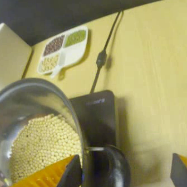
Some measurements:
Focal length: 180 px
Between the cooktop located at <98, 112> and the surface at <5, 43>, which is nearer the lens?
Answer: The cooktop located at <98, 112> is the nearer one.
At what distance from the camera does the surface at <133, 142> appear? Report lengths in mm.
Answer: That's 267 millimetres.
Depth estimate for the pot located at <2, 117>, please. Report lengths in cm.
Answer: 29.3 centimetres from the camera.
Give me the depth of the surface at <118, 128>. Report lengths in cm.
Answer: 24.4 centimetres from the camera.
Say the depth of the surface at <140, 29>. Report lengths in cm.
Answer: About 40.0 centimetres from the camera.
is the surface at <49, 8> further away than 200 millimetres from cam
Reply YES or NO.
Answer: YES
